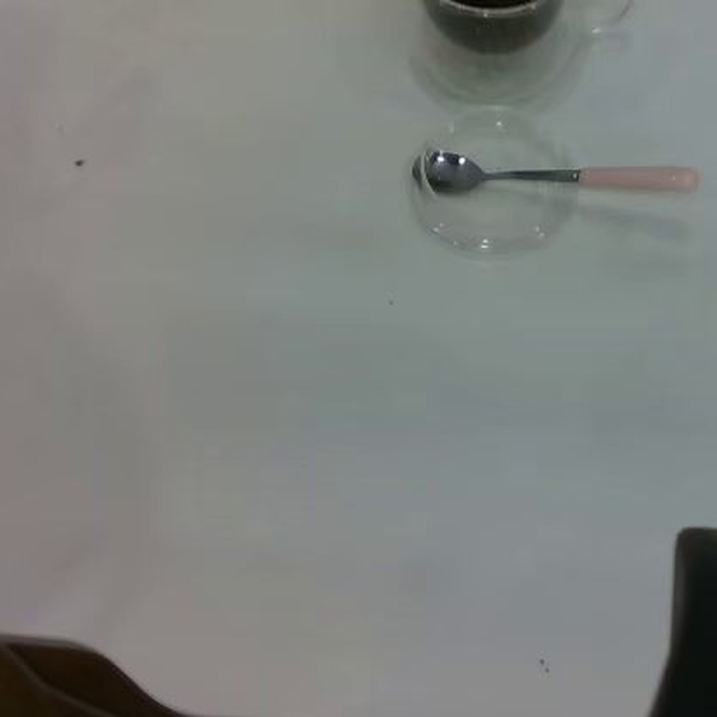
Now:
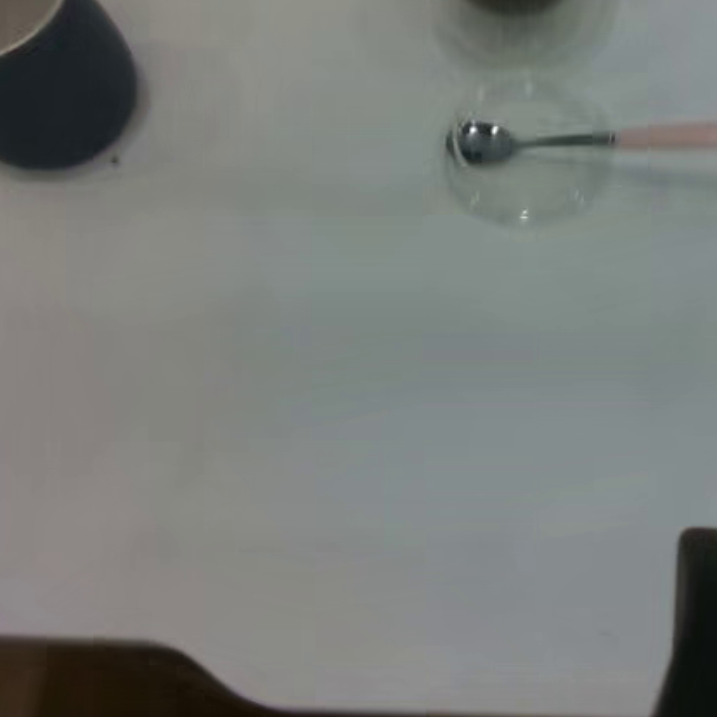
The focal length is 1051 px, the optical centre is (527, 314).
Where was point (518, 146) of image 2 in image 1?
[484, 178]
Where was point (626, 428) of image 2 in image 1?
[574, 458]
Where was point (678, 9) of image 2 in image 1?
[647, 59]
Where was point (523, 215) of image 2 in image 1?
[484, 245]
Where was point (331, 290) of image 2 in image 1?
[290, 306]
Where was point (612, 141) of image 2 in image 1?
[576, 179]
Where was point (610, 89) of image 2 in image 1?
[577, 129]
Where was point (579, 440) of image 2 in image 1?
[527, 468]
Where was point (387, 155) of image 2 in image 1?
[354, 178]
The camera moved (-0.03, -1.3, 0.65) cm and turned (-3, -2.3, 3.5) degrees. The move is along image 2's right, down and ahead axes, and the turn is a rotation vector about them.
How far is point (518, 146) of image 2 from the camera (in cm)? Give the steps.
In image 1: (484, 178)
Lens distortion: small
Corrected for the turn = (484, 178) rotated by (3, 2.3, -3.5) degrees = (516, 123)
Disparity in y = 123 - 146 = -23 px
Pixels from centre = 123 - 314 = -191 px
Depth = (focal length * move down - pixels from centre * move ahead) / disparity = (1051 * (-1.3) - (-191) * 0.65) / (-23) = (-1366.3 - (-124.15)) / (-23) = -1242.15 / (-23) = 54.0 cm
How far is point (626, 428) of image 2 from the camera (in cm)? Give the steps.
In image 1: (574, 458)
Lens distortion: small
Corrected for the turn = (574, 458) rotated by (3, 2.3, -3.5) degrees = (623, 398)
Disparity in y = 398 - 428 = -30 px
Pixels from centre = 398 - 314 = 84 px
Depth = (focal length * move down - pixels from centre * move ahead) / disparity = (1051 * (-1.3) - 84 * 0.65) / (-30) = (-1366.3 - 54.6) / (-30) = -1420.9 / (-30) = 47.4 cm
